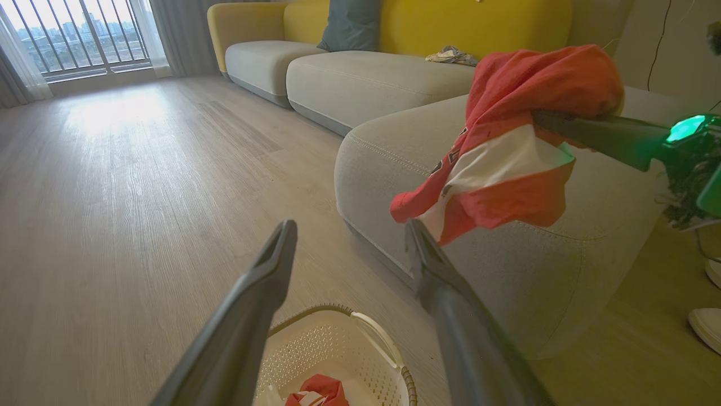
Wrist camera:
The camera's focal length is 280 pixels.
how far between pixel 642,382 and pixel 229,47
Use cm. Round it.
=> 283 centimetres.
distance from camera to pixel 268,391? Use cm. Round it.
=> 45 centimetres.
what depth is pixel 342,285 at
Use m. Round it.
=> 0.68 metres.
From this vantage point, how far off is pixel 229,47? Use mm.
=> 2222 millimetres.
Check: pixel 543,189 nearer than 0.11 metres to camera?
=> Nope.
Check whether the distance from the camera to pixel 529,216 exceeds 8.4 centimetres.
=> Yep.
